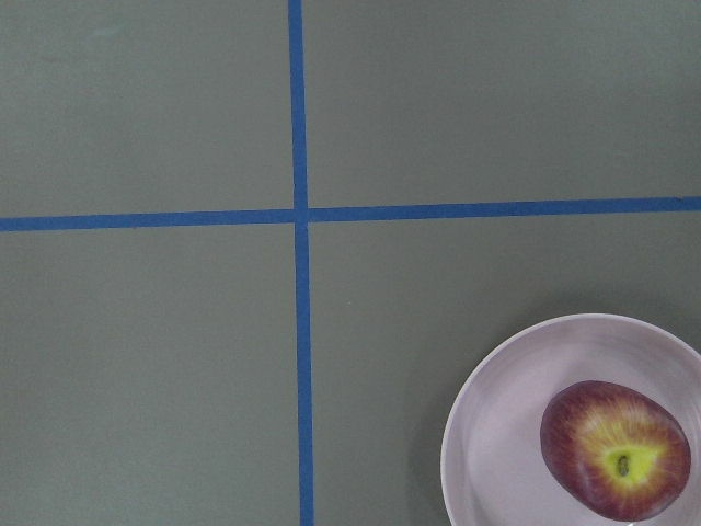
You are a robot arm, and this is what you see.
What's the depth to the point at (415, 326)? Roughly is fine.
0.37 m.
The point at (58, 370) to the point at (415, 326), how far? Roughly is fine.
0.27 m.
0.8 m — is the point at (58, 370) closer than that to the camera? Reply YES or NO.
YES.
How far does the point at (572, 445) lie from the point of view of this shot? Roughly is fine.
0.29 m.
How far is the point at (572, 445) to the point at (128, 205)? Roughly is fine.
0.34 m.
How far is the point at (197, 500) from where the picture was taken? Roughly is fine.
0.37 m.
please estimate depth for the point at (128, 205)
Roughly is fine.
0.38 m.
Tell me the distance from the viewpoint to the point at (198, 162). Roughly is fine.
0.37 m.
